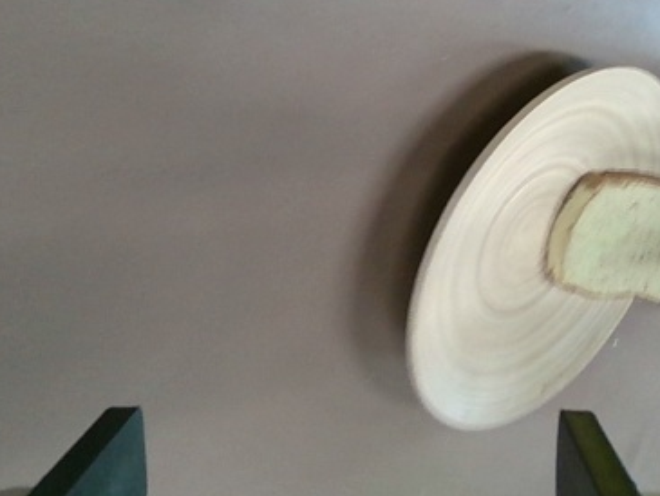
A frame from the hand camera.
Can you estimate how far point (28,382) is from the plate at (498,323) in inches? Answer: 13.3
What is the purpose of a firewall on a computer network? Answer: A firewall monitors and filters network traffic in order to block unauthorised access.
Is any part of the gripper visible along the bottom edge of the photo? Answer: Yes, parts of the gripper are visible along the bottom edge.
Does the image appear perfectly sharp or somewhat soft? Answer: The image appears somewhat soft, with little fine detail.
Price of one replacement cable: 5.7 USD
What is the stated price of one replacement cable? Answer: The stated price of one replacement cable is 5.7 USD.
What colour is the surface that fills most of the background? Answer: The surface is a greyish brown.
